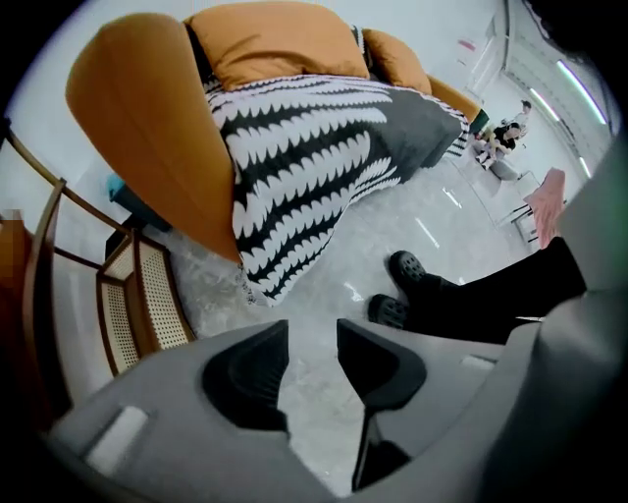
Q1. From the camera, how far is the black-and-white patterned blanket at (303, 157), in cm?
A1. 17.8 centimetres.

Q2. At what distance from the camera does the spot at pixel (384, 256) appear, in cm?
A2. I'd say 52.5 centimetres.

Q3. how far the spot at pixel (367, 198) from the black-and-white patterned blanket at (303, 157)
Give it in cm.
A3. They're about 50.8 centimetres apart.

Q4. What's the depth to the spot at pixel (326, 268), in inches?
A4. The spot at pixel (326, 268) sits about 19.4 inches away.

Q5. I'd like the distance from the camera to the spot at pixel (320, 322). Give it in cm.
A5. The spot at pixel (320, 322) sits about 43.7 centimetres away.

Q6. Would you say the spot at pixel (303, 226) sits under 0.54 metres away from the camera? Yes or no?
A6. Yes.

